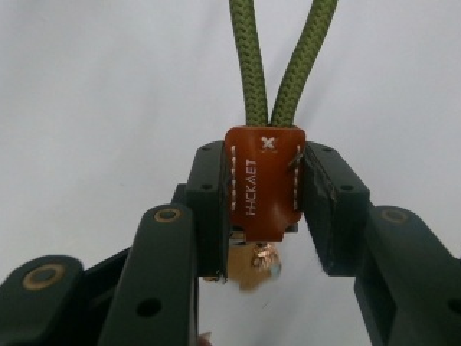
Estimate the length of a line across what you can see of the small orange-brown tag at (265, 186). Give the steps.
Actual size: about 3.8 cm
Edges: (265, 127), (265, 241)
Size in pixels = 241 - 127 = 114 px
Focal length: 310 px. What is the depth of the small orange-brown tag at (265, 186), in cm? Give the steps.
Distance = focal length * actual size / size in pixels = 310 * 3.8 / 114 = 10.3 cm
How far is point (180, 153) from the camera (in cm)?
16.9
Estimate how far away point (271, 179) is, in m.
0.101
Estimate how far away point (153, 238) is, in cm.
6.8
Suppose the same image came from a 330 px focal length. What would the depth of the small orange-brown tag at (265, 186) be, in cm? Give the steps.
Distance = focal length * actual size / size in pixels = 330 * 3.8 / 114 = 11.0 cm
